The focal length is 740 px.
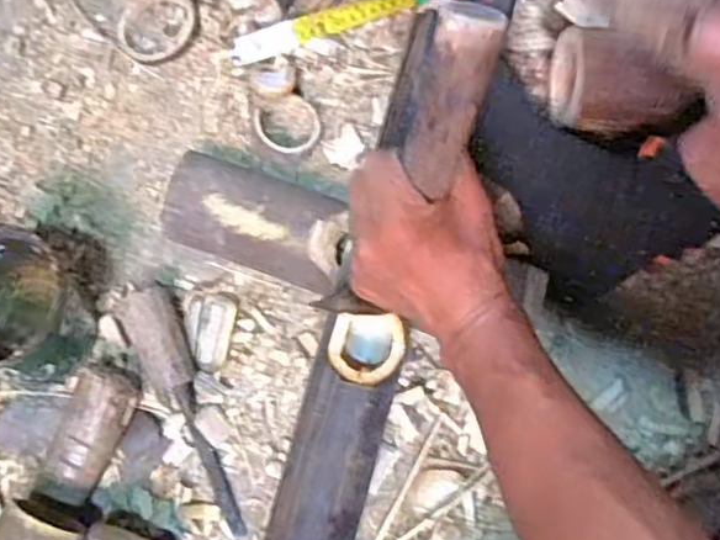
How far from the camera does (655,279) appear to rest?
64.0cm

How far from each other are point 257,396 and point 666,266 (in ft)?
1.17

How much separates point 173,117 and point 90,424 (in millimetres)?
278

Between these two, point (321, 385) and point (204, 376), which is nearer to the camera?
point (321, 385)

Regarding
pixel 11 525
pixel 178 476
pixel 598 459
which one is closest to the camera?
pixel 598 459

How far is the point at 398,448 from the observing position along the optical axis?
59.9 centimetres

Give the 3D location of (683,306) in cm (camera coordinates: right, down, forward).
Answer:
(26.7, 3.0, 63.7)

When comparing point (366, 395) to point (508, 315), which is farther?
point (366, 395)

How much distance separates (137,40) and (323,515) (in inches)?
17.61

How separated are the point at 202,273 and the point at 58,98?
21.0cm

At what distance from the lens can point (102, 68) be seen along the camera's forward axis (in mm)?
652

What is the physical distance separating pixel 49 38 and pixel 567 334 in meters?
0.53

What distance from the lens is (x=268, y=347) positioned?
0.61 m

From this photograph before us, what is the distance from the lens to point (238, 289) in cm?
62.1

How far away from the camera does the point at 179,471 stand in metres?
0.58

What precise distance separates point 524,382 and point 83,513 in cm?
36.3

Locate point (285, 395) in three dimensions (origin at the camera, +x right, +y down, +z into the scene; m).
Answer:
(-0.062, 0.103, 0.602)

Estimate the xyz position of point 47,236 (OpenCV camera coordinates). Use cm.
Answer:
(-26.7, -2.9, 61.0)

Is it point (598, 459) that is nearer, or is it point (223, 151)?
point (598, 459)

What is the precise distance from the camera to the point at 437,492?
1.919 ft

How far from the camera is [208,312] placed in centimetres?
60.7

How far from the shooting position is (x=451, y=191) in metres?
0.45

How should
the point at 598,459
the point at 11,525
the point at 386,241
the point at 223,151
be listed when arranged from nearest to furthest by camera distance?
1. the point at 598,459
2. the point at 386,241
3. the point at 11,525
4. the point at 223,151
